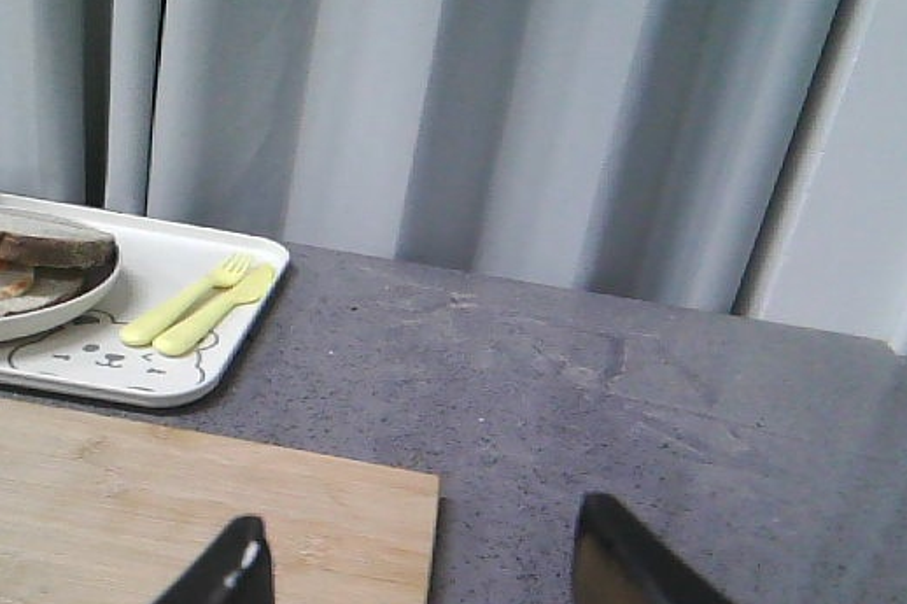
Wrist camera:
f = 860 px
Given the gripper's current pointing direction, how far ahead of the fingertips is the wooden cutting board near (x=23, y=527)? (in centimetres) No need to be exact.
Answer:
Approx. 22 centimetres
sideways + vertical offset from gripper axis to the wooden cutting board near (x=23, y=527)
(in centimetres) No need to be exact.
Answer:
17 centimetres left and 14 centimetres down
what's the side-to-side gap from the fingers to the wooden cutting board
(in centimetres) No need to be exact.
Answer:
17 centimetres left
